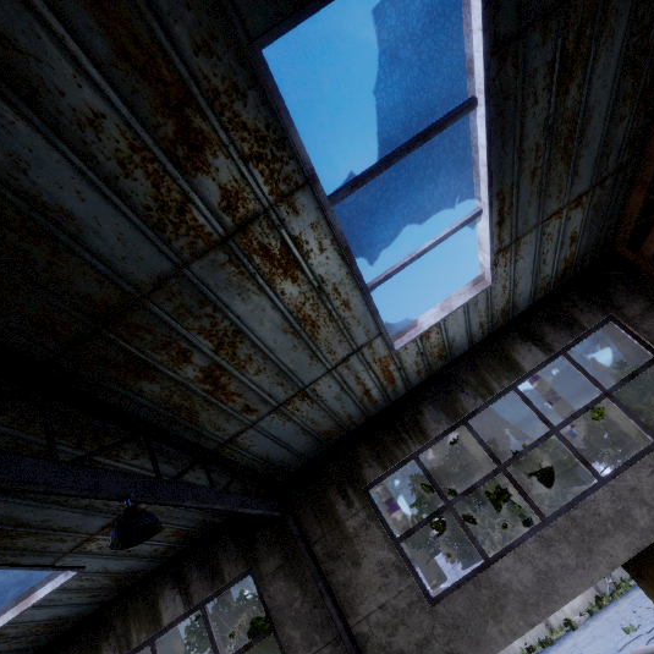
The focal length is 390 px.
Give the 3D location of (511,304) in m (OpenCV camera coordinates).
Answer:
(3.42, -0.39, 7.12)

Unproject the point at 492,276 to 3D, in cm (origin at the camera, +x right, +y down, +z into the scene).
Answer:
(261, -77, 612)

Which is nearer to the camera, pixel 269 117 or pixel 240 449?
pixel 269 117

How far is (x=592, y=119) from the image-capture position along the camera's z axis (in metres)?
4.91

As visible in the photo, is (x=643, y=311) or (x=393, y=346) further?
(x=643, y=311)

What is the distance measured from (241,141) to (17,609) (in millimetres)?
7895

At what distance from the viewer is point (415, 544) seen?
23568 mm

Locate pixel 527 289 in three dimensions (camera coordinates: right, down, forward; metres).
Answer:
(3.65, -0.67, 7.00)

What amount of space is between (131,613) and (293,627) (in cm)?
326

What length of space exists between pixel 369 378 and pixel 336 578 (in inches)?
135

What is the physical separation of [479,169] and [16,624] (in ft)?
32.4

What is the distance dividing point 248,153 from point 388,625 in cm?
675

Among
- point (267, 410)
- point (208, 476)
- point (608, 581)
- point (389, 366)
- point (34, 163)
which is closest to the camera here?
point (34, 163)

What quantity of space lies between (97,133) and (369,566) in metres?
6.71

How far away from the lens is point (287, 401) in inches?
230

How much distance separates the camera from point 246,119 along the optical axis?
10.4 ft

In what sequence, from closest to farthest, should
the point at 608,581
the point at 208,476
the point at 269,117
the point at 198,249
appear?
the point at 269,117, the point at 198,249, the point at 208,476, the point at 608,581

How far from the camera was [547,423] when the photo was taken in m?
6.46

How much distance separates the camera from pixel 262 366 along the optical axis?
16.7 feet

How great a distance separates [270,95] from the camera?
3.13 m

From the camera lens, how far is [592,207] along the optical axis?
20.4 feet

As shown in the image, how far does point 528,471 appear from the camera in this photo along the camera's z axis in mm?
22601

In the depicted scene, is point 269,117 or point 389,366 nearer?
point 269,117
